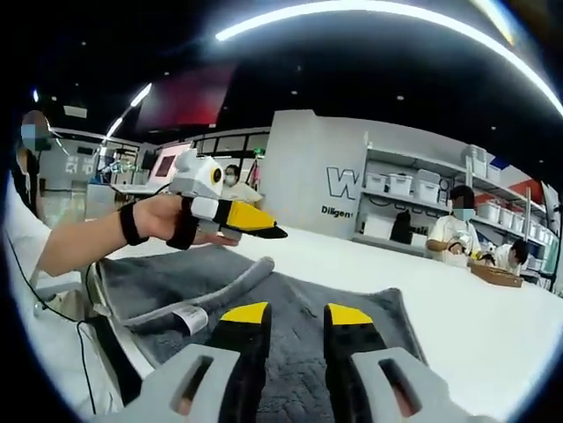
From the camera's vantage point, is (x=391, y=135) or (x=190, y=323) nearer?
(x=190, y=323)

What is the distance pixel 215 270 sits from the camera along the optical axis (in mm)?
333

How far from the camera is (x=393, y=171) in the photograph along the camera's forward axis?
2389 millimetres

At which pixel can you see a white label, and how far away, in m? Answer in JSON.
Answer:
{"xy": [191, 318], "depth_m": 0.162}

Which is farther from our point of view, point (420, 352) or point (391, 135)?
point (391, 135)

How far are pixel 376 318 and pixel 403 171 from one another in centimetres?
271.2

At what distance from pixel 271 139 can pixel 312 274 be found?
2967 mm

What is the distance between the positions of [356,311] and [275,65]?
8.817 feet

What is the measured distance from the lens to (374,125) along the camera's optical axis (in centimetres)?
255.1

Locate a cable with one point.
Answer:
[39, 301]

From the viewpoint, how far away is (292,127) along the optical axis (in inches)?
112.21

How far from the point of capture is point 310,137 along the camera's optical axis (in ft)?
9.110

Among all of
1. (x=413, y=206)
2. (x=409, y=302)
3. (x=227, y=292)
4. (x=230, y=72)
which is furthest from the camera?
(x=413, y=206)

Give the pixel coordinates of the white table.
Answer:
(493, 326)

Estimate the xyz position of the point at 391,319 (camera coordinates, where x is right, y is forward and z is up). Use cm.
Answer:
(16.6, 24.8, -16.7)

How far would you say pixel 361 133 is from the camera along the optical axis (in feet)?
8.608

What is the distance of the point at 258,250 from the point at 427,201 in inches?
83.50

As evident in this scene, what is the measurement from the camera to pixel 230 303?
0.242 m

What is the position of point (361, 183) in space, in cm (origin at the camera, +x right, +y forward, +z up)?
(81.1, 206.1, 42.6)

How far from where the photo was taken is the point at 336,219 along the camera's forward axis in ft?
9.201

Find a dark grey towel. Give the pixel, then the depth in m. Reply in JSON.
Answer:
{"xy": [299, 307], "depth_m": 0.265}
